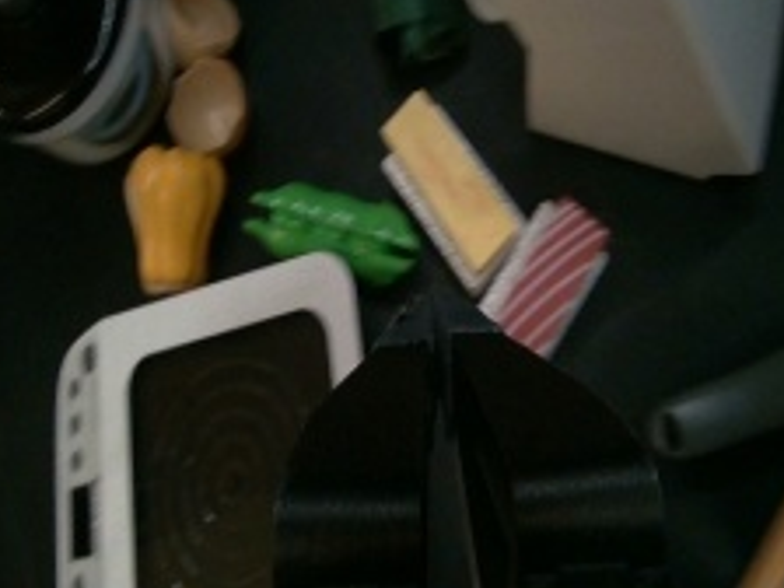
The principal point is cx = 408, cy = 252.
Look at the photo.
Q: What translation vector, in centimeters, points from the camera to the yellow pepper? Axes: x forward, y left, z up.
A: 28.3, 12.2, 2.1
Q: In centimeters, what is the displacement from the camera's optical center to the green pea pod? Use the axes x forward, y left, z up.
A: 27.5, 1.5, 0.4
